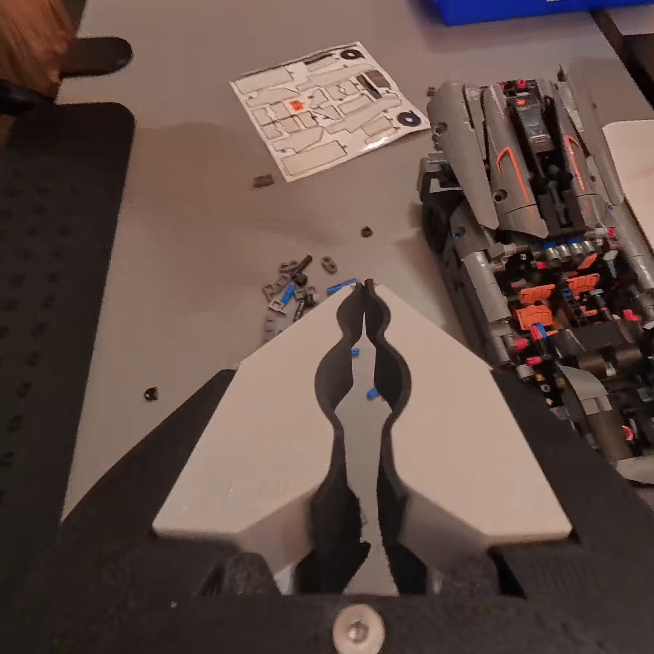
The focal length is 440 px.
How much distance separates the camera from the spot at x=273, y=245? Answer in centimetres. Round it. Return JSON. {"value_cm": 36}
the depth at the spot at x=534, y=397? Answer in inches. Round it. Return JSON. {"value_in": 3}
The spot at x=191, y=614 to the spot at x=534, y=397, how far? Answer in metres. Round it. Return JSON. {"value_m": 0.07}
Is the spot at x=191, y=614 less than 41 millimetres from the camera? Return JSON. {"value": false}
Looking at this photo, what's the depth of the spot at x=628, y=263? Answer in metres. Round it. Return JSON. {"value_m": 0.27}
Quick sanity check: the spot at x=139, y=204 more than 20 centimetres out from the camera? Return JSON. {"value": true}
